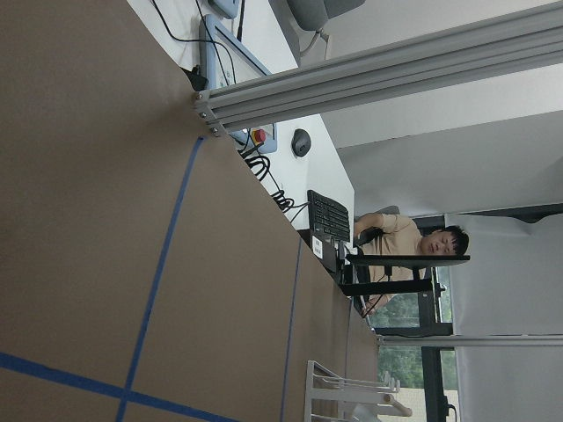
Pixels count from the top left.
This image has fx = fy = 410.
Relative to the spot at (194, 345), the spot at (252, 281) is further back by 165 mm.
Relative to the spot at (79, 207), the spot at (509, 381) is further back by 2010 mm.
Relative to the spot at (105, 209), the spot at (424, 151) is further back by 2071 mm.
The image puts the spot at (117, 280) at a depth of 421 mm.
